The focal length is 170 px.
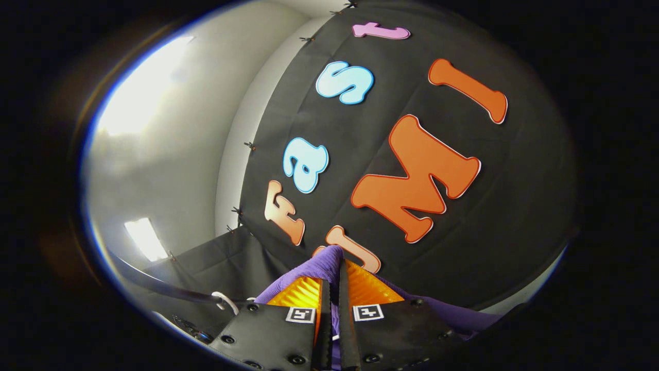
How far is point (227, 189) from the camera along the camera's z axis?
1023 millimetres

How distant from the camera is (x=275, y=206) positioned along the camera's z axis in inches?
31.77

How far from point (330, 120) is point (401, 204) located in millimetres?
433

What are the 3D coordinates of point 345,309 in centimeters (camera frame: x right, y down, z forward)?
(0.7, 7.0, 6.3)

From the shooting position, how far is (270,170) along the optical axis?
0.81 meters

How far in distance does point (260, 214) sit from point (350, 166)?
1.998 ft

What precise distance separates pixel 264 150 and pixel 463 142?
88.7 cm

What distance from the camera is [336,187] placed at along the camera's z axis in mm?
617

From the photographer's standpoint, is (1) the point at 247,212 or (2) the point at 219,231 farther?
(2) the point at 219,231

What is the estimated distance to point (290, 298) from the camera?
7.6 centimetres

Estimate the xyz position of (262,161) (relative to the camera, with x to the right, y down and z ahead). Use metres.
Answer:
(-0.373, -0.174, 0.834)

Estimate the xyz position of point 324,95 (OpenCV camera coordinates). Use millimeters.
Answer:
(-27, -434, 571)

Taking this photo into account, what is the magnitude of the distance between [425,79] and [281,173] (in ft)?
2.50

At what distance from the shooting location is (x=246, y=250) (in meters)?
0.91

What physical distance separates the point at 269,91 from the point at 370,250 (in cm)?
106.2

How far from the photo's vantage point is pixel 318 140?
24.79 inches

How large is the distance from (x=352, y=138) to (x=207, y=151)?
102.2cm

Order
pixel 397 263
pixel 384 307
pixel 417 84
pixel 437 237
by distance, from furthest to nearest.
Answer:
1. pixel 397 263
2. pixel 437 237
3. pixel 417 84
4. pixel 384 307

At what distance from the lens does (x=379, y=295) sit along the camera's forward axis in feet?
0.25

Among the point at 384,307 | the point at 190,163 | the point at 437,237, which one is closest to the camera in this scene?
the point at 384,307

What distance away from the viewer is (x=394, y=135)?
1.524 ft

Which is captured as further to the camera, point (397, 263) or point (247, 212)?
point (247, 212)

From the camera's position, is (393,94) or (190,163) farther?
(190,163)
